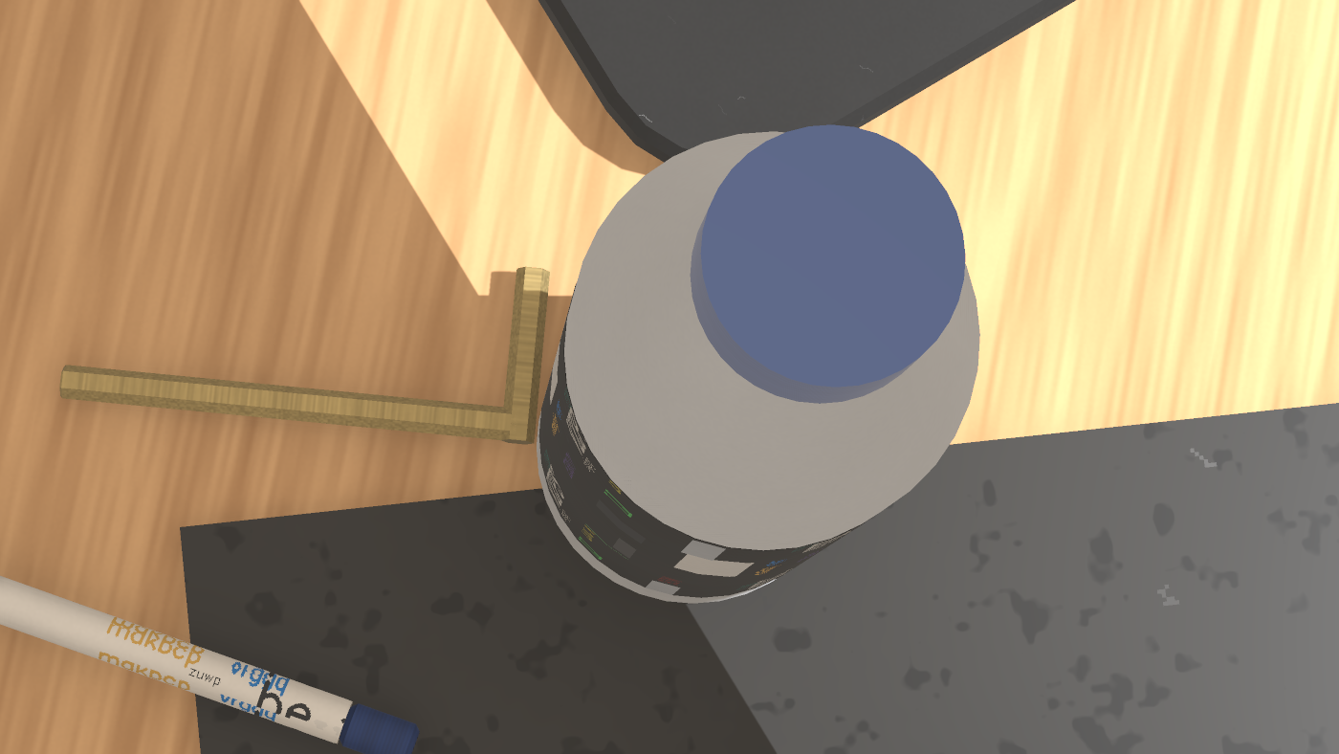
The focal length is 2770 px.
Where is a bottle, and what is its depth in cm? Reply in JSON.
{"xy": [757, 360], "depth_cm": 30.9}
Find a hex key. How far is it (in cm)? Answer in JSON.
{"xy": [345, 404], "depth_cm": 47.6}
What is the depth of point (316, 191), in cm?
48.6
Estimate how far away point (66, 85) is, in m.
0.485
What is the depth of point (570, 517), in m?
0.450
